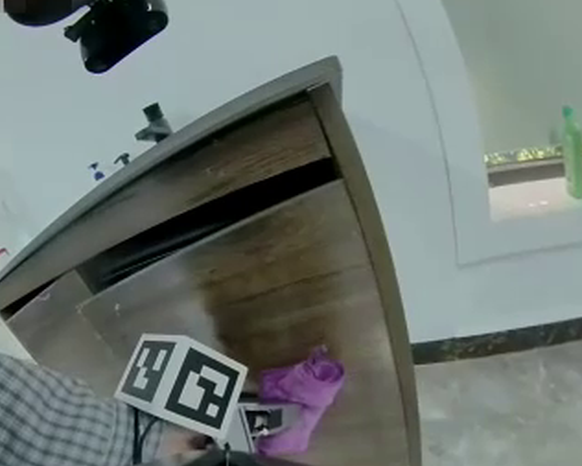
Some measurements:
Report the depth value at the cloth located at column 299, row 391. I need it in m.

0.270

Report the depth value at the cabinet door located at column 275, row 277. I need it in m.

0.279

Report the depth value at the point at column 35, row 315. I need it in m.

0.392

Report the depth value at the point at column 297, row 360. I need it in m.

0.306

